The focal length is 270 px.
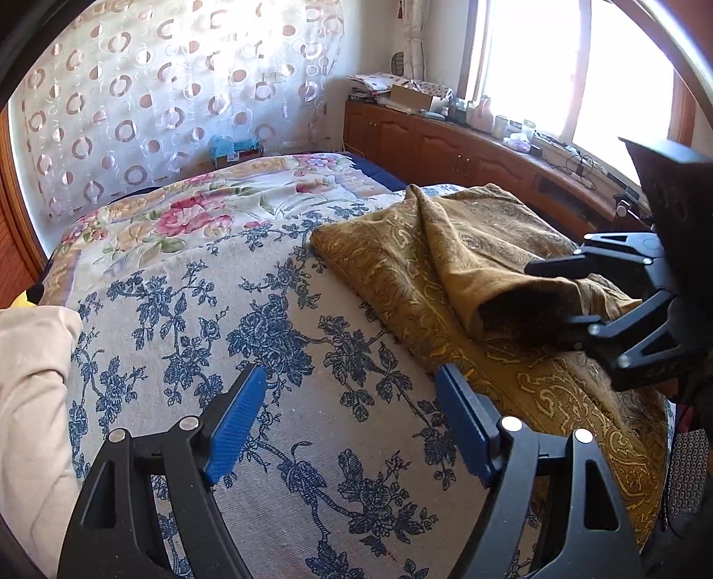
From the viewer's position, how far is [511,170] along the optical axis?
1.019m

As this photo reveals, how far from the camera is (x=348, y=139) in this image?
6.052 ft

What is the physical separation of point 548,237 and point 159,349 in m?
0.382

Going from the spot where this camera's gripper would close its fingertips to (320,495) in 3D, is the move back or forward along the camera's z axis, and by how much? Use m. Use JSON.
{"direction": "back", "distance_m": 0.029}

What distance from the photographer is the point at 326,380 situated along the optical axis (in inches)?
5.68

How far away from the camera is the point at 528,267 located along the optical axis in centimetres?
17.4

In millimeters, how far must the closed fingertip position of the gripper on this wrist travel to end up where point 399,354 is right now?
40

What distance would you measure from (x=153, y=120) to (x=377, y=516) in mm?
1887

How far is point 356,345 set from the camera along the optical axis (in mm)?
161

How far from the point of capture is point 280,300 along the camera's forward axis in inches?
7.05

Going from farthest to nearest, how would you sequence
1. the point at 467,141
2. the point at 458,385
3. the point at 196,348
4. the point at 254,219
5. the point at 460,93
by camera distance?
the point at 460,93 → the point at 467,141 → the point at 254,219 → the point at 196,348 → the point at 458,385

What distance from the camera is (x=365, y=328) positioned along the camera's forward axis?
17.0 centimetres

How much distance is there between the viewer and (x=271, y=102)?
1398 millimetres

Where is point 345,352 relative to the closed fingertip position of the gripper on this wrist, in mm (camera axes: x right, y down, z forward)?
(-3, -5, 27)

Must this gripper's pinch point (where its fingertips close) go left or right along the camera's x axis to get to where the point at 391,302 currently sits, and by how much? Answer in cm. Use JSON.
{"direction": "right", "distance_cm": 2.4}

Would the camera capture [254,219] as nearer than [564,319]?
No

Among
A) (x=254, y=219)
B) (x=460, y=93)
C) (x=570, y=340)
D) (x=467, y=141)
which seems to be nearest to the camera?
(x=570, y=340)

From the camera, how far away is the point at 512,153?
0.973 meters

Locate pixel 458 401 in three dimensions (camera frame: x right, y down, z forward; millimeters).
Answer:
(38, 36, 87)

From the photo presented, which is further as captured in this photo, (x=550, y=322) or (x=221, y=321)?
(x=221, y=321)

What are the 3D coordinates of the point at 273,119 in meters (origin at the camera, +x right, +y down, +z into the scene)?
(-0.507, -1.187, 1.484)

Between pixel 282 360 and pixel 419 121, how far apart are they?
1622 mm

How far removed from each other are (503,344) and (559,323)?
0.118ft

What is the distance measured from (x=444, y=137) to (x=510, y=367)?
148.2 centimetres

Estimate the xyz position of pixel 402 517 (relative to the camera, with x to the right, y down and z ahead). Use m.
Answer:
(0.024, 0.101, 0.096)

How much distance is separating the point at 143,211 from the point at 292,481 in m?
1.050

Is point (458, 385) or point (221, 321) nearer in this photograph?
point (458, 385)
